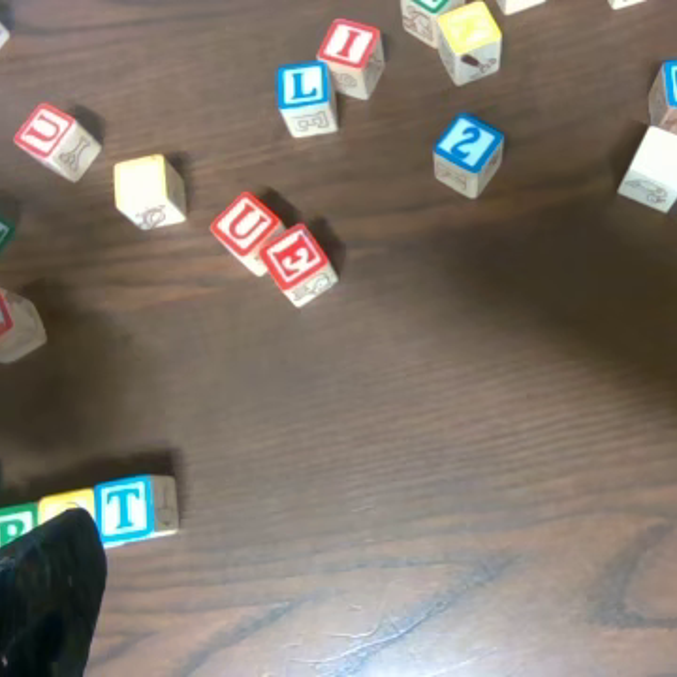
TCP delta to the pale yellow-faced cube at column 149, row 185 (millimetres) = 146 left, 5 up, 282 forward
fingertip-to-red-lettered cube at column 296, row 260 distance (millimetres) = 254
the blue-lettered cube at column 136, row 499 lateral position vs fingertips (millimetres) = 133 left
